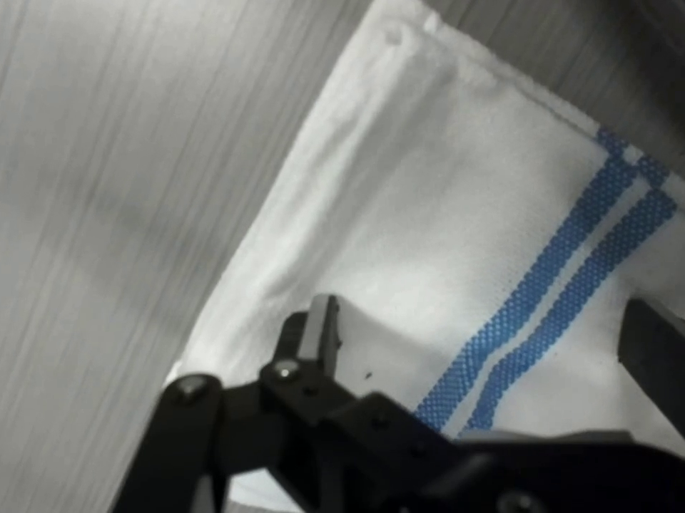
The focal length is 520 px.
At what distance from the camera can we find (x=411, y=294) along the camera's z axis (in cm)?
15.5

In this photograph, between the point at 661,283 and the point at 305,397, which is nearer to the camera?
the point at 305,397

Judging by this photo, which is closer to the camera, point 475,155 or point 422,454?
point 422,454

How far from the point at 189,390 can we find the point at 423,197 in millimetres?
80

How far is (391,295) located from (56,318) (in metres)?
0.11

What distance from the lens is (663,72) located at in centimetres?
13.4

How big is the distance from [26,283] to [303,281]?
0.09 metres

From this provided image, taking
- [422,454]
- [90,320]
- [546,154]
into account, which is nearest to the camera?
[422,454]

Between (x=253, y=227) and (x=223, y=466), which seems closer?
(x=223, y=466)

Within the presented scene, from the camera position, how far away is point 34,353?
0.18 m

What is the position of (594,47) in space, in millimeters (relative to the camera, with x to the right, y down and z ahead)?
(66, -55, 133)

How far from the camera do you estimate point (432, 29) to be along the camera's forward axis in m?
0.13

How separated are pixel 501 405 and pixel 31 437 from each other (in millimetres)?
159

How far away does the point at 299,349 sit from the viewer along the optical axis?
0.13 metres

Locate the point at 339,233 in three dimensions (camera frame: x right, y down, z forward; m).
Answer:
(-0.001, -0.007, 0.152)

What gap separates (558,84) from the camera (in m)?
0.14

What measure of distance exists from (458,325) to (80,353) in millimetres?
121

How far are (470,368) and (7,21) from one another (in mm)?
160

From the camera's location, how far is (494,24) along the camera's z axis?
5.27 inches

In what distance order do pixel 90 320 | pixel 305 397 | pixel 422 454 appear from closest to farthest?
1. pixel 422 454
2. pixel 305 397
3. pixel 90 320

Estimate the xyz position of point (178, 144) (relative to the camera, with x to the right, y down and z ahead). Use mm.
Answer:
(-46, -31, 151)

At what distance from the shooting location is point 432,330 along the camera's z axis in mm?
157

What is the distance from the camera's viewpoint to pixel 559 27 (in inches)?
5.22
